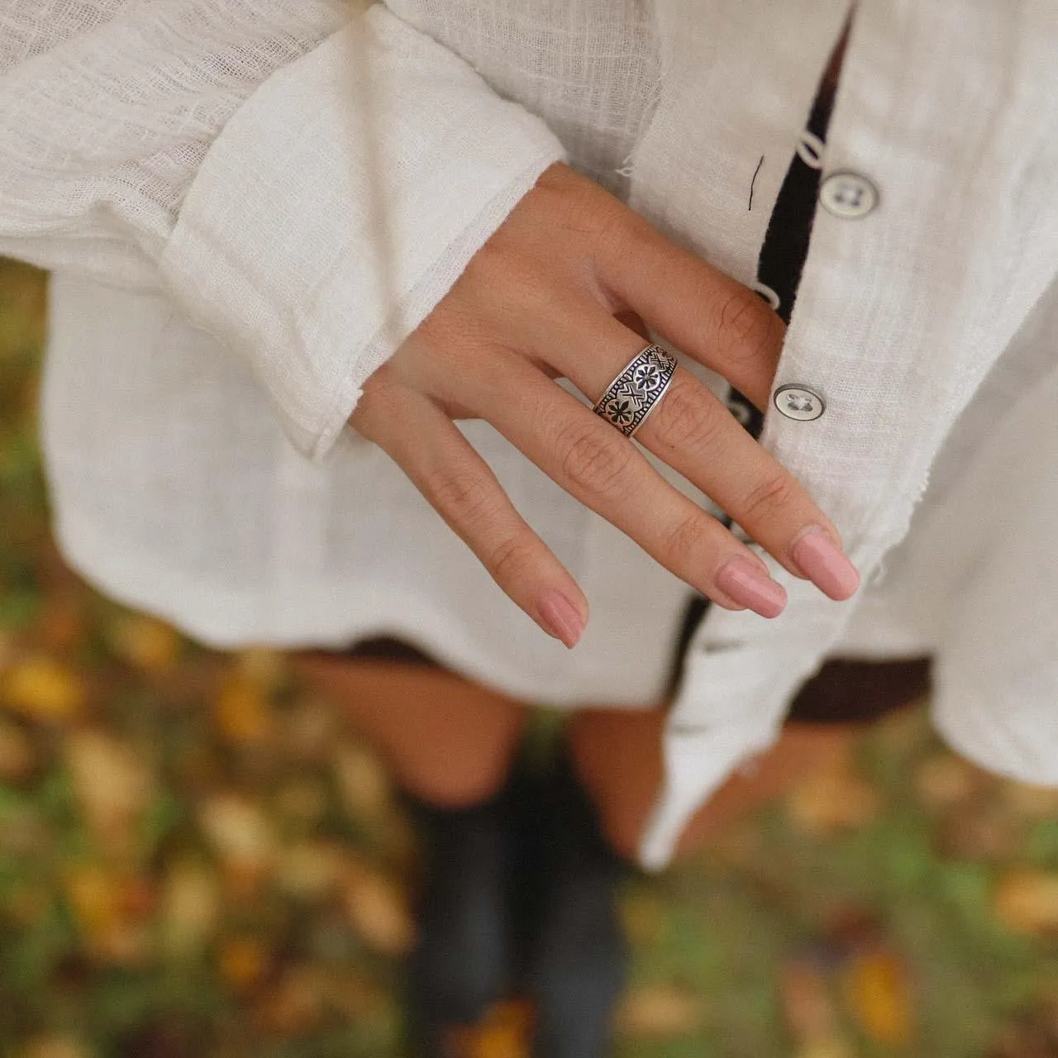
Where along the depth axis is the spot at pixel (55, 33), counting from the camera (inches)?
13.2 inches
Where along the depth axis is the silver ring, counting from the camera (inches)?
12.9 inches
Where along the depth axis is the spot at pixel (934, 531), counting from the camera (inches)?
16.2 inches
